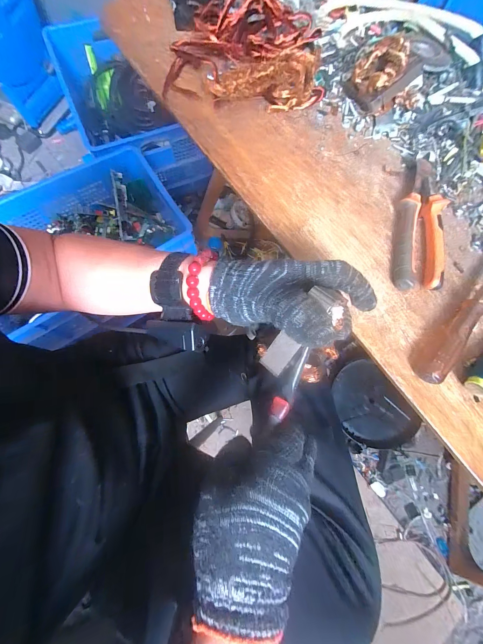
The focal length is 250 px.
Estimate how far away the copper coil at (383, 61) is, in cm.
35.8
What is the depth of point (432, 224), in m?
0.324
